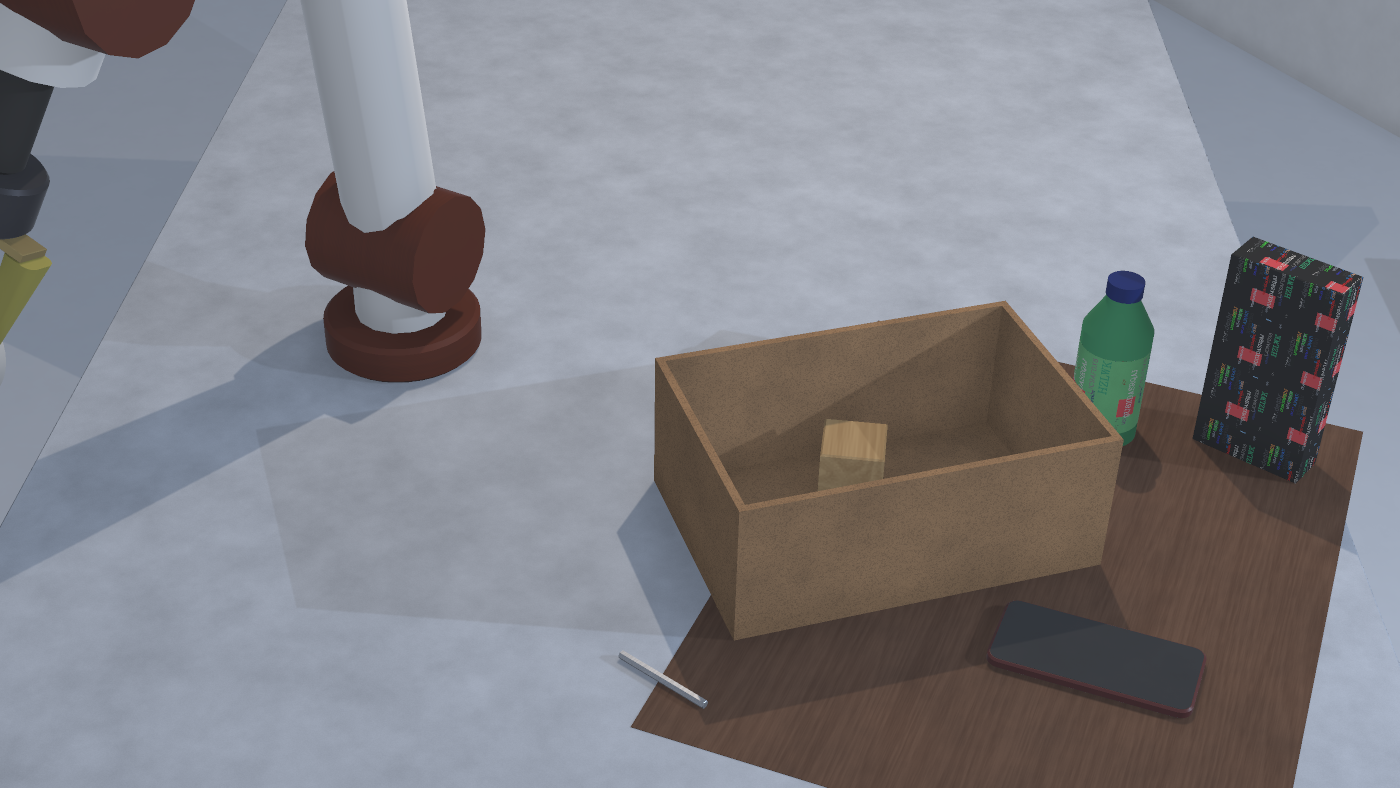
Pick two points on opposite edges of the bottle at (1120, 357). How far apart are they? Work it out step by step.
Real size ≈ 5.7 cm
Opposite edges: (1078, 350), (1148, 362)
Size in pixels = √((1148 - 1078)² + (362 - 350)²) = 71 px
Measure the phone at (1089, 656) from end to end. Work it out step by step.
Real size ≈ 14.8 cm
Opposite edges: (995, 630), (1198, 686)
Size in pixels = √((1198 - 995)² + (686 - 630)²) = 211 px
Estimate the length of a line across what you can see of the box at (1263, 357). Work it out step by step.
Real size ≈ 10.1 cm
Opposite edges: (1212, 344), (1337, 376)
Size in pixels = √((1337 - 1212)² + (376 - 344)²) = 129 px
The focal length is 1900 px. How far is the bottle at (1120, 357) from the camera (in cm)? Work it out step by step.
Distance from the camera = focal length · real size / size in pixels = 1900 · 5.7 / 71 = 152.5 cm
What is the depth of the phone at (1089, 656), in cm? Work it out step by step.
Distance from the camera = focal length · real size / size in pixels = 1900 · 14.8 / 211 = 133.3 cm
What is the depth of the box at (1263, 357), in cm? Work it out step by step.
Distance from the camera = focal length · real size / size in pixels = 1900 · 10.1 / 129 = 148.8 cm
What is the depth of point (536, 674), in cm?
135.7
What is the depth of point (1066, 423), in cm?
147.3
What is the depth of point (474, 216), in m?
1.637
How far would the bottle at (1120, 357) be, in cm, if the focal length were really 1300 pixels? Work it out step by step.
Distance from the camera = focal length · real size / size in pixels = 1300 · 5.7 / 71 = 104.4 cm
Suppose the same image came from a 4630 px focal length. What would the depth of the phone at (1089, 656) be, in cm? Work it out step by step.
Distance from the camera = focal length · real size / size in pixels = 4630 · 14.8 / 211 = 324.8 cm
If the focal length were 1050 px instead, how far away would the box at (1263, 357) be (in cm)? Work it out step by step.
Distance from the camera = focal length · real size / size in pixels = 1050 · 10.1 / 129 = 82.2 cm
